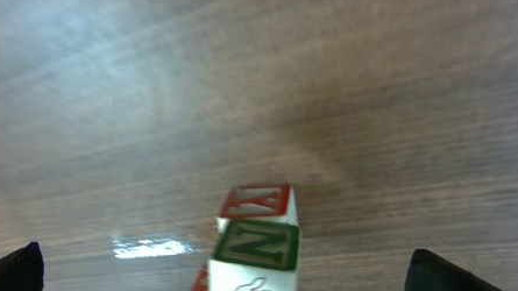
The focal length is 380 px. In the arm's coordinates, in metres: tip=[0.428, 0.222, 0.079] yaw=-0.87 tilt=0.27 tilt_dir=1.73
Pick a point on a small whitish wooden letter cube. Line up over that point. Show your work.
Small whitish wooden letter cube: at (255, 256)
Spot straight below the gripper: (268, 148)
Offset right in the image: about 0.003 m
Offset up in the image: about -0.022 m
Image right, in the arm's axes = (cos(yaw), sin(yaw)) = (cos(-0.87), sin(-0.87)) = (0.645, -0.764)
Image up, in the arm's axes = (-sin(yaw), cos(yaw)) = (0.764, 0.645)
Move = offset right * image right + offset up * image up = 0.003 * (0.645, -0.764) + (-0.022) * (0.764, 0.645) = (-0.015, -0.016) m
Goal = tip + move = (0.428, 0.222) + (-0.015, -0.016) = (0.413, 0.206) m
Length of the move = sqrt((-0.015)^2 + (-0.016)^2) = 0.022 m
Lined up to begin with (within 0.02 m)? 0.022 >= 0.02, so no
